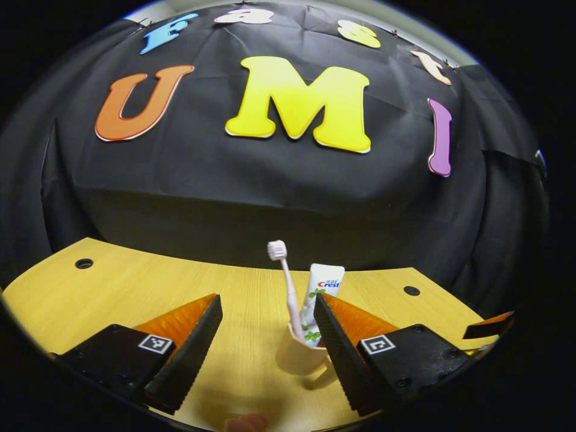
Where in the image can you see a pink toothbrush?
(293,306)

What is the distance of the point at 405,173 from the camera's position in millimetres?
448

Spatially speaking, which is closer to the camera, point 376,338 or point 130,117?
point 376,338

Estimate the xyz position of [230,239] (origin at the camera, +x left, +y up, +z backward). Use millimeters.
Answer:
(140, -65, -447)

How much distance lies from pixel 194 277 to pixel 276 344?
0.814 feet

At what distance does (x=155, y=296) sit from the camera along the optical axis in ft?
0.88

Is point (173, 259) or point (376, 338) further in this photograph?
point (173, 259)

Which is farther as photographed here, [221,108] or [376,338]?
[221,108]

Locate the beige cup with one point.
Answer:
[300, 355]

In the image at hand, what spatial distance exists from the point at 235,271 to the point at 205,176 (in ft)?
0.87

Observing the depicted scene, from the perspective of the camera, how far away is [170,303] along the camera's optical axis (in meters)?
0.27

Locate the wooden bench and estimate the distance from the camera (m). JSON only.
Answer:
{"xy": [131, 288], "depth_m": 0.264}

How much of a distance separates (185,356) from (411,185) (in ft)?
1.96

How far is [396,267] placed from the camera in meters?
0.53

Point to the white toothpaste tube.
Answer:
[317,283]

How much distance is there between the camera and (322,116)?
1.304ft

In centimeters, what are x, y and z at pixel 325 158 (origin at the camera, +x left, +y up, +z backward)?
(-8.8, 15.1, -42.3)

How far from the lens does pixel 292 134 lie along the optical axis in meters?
0.40

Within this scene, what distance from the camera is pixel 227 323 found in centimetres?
25.8

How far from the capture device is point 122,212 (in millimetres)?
379

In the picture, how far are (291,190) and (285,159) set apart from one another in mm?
82
